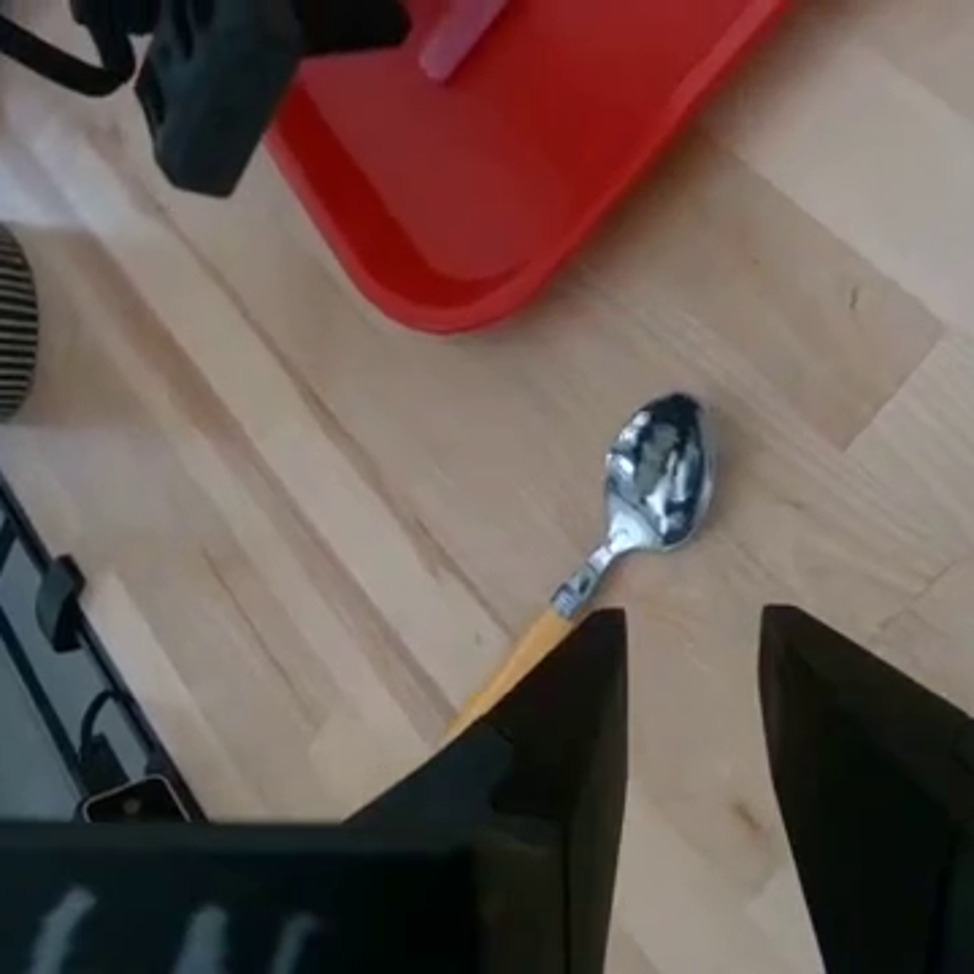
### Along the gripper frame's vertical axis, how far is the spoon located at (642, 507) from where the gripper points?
down 0.052 m

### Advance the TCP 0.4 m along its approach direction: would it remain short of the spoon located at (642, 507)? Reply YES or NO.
NO

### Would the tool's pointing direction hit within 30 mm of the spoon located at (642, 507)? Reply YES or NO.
NO

